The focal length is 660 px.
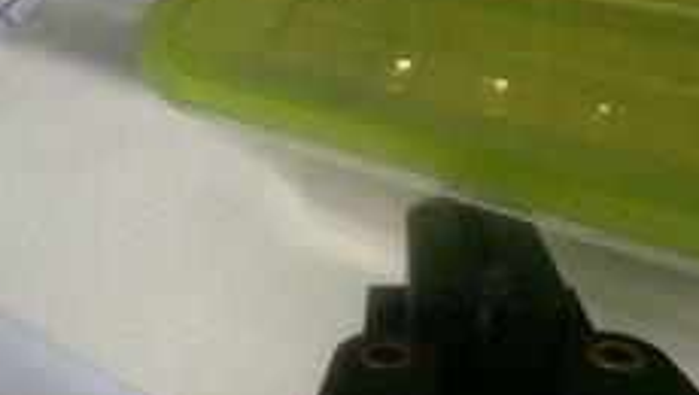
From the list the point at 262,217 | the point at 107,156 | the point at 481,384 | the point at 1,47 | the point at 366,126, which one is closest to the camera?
the point at 481,384

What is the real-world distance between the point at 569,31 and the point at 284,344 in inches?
4.30

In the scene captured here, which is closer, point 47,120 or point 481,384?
point 481,384

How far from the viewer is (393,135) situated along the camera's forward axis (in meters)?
0.096

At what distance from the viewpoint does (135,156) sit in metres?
0.187

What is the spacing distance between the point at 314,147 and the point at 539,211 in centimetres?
4.6

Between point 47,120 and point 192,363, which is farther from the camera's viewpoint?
point 47,120

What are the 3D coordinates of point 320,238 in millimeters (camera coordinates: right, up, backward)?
(-6, -10, -156)

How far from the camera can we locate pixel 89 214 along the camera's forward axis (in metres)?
0.180

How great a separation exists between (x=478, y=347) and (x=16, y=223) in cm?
15.2

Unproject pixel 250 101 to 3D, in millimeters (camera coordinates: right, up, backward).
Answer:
(-17, 17, -118)

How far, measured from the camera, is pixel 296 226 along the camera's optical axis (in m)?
0.160

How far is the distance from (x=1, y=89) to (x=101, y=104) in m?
0.042

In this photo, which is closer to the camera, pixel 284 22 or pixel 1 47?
pixel 284 22

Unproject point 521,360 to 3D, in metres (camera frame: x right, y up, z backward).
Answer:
(0.020, -0.019, -0.075)

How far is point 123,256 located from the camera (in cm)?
16.9

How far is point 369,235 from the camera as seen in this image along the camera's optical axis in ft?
0.501

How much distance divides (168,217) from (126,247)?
13mm

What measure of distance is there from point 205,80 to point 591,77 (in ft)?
0.322

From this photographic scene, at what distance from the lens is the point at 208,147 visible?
182 millimetres

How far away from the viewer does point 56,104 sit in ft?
0.683

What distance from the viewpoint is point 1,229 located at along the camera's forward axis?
186 millimetres

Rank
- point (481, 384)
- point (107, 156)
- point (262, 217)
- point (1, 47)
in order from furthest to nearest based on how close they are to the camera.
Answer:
point (1, 47)
point (107, 156)
point (262, 217)
point (481, 384)
